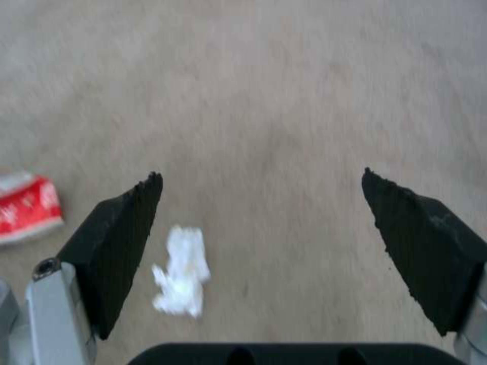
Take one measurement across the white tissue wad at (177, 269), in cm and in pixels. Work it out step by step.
Actual size ≈ 10.2 cm
Opposite edges: (152, 265), (210, 275)
Size in pixels = √((210 - 152)² + (275 - 265)²) = 59 px
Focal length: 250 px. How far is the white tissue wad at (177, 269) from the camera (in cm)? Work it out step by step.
Depth = focal length × actual size / size in pixels = 250 × 10.2 / 59 = 43.2 cm
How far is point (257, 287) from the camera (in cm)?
40.8
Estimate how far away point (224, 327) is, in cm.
38.2
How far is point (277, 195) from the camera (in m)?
0.490
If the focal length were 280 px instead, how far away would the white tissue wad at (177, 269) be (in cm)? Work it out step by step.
Depth = focal length × actual size / size in pixels = 280 × 10.2 / 59 = 48.4 cm
